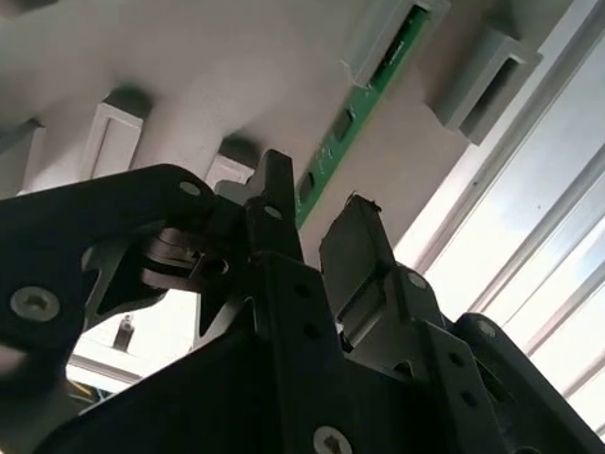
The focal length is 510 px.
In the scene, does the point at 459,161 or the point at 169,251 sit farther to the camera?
the point at 459,161

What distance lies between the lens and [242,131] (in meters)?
0.202

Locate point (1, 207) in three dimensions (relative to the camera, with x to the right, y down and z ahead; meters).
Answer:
(-0.050, -0.003, 0.081)

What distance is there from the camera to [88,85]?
0.192 metres

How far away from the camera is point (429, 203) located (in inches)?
8.91

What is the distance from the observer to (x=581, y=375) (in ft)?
0.926

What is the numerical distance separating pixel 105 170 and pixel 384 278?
0.130 m

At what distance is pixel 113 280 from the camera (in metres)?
0.098

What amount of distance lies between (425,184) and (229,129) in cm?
8.4

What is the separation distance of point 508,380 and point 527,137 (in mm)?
130

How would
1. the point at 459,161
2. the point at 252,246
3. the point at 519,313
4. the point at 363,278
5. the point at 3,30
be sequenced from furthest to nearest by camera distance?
the point at 519,313 > the point at 459,161 > the point at 3,30 > the point at 363,278 > the point at 252,246

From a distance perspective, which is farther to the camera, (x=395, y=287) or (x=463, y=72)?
(x=463, y=72)

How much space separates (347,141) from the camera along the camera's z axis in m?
0.185

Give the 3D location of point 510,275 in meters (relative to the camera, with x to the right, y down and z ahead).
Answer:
(0.100, 0.023, 0.248)

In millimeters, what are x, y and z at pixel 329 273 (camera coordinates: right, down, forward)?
(8, 13, 149)

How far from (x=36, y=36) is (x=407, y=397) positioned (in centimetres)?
18.0

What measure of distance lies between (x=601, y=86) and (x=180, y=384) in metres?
0.200

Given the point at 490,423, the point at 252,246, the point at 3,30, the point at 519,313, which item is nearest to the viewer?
the point at 490,423

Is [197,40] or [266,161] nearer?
[266,161]

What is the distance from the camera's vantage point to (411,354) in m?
0.099

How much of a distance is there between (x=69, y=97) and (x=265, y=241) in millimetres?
132

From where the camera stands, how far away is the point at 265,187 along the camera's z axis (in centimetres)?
13.1

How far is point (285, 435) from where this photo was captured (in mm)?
64
